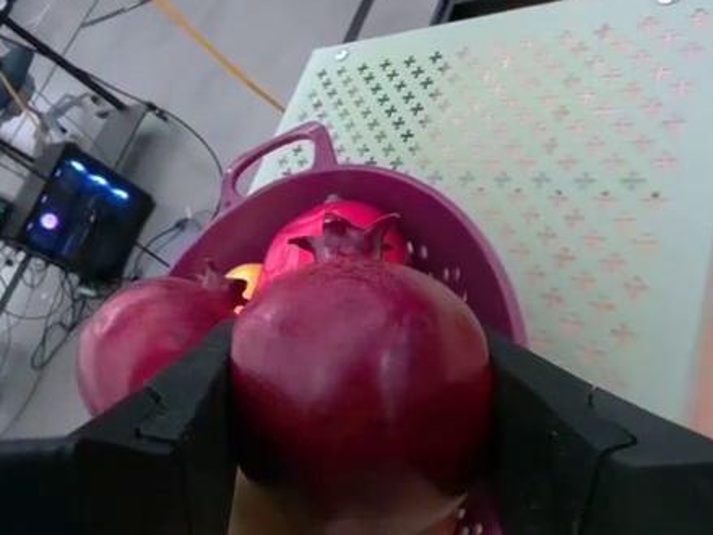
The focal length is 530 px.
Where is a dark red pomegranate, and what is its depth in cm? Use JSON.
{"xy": [156, 317], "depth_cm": 12.4}
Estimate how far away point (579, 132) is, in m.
0.195
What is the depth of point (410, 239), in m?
0.160
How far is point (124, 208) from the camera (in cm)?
230.5
